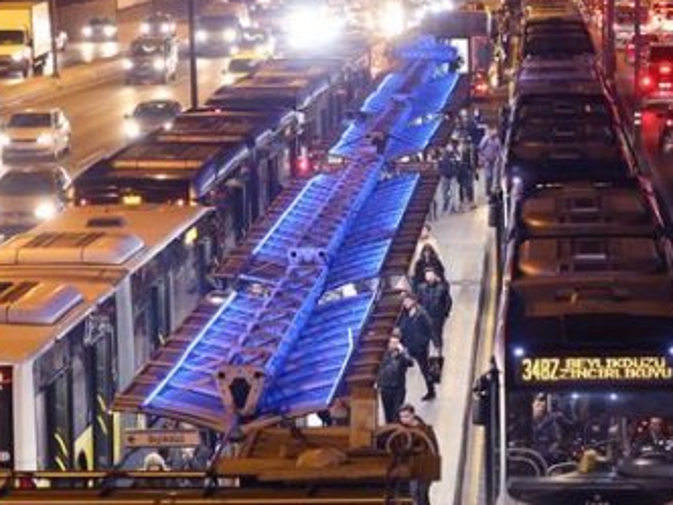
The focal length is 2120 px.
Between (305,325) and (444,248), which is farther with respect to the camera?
(444,248)

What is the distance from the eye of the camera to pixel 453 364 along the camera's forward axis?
96.4 ft

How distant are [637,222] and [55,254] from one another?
8.94 meters

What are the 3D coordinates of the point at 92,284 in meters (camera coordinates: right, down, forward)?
(-2.56, 0.34, 22.31)

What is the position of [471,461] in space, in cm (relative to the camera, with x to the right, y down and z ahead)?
(158, 245, 2480)

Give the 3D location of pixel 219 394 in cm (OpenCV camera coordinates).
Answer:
(-113, 137, 2058)

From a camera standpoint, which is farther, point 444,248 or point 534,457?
point 444,248

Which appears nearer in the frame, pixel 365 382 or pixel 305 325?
pixel 365 382

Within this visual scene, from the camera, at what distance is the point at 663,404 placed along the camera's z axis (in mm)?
20633

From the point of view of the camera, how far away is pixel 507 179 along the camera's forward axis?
120 feet

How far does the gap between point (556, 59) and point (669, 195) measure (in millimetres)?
13441

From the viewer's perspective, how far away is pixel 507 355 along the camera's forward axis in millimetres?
20783

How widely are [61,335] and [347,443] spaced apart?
5666 millimetres

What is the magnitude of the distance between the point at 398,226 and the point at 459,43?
4262cm

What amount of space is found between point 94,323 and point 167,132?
50.6 feet

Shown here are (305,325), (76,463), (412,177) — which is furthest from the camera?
(412,177)

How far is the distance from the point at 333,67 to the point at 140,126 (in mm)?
9348

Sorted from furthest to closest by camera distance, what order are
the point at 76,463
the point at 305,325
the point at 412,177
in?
the point at 412,177 → the point at 305,325 → the point at 76,463

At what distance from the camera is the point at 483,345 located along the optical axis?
30078mm

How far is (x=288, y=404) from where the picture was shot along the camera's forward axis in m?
20.8

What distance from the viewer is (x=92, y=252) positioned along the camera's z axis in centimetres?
2325

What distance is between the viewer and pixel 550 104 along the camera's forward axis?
4632cm

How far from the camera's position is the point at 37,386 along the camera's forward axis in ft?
62.8
